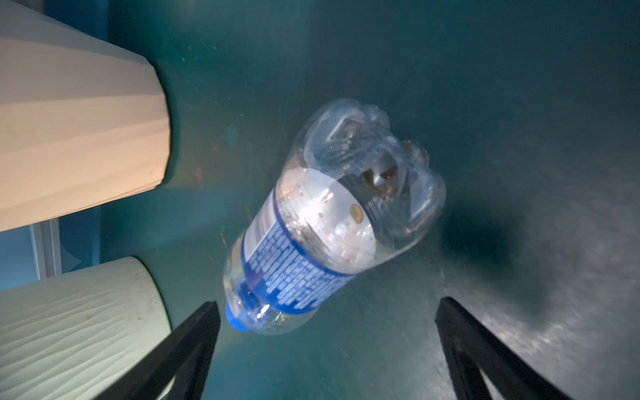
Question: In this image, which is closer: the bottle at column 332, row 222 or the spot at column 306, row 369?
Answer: the bottle at column 332, row 222

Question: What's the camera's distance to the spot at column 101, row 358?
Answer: 26.4 cm

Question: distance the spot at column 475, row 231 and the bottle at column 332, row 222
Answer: 7.1 cm

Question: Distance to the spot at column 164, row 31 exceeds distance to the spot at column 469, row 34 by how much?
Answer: 14.2 cm

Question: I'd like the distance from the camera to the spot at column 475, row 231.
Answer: 10.3 cm

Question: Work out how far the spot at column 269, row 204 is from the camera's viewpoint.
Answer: 10.1 cm

